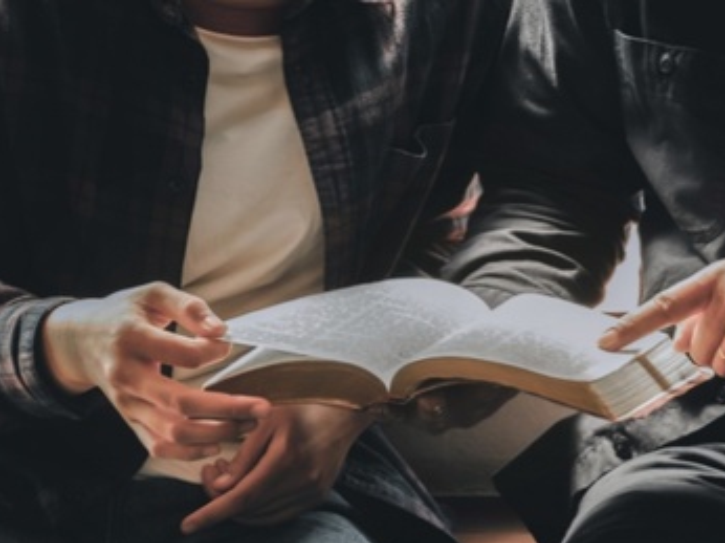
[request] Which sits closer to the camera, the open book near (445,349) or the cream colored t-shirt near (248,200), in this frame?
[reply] The open book.
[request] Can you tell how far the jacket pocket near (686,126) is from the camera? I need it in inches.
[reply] Around 62.1 inches.
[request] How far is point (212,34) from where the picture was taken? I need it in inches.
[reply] Around 62.4 inches.
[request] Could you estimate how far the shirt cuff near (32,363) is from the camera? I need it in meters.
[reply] Around 1.453 meters.
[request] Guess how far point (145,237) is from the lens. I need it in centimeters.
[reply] Around 156.1 centimeters.
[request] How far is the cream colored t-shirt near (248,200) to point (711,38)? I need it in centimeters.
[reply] Around 33.0 centimeters.
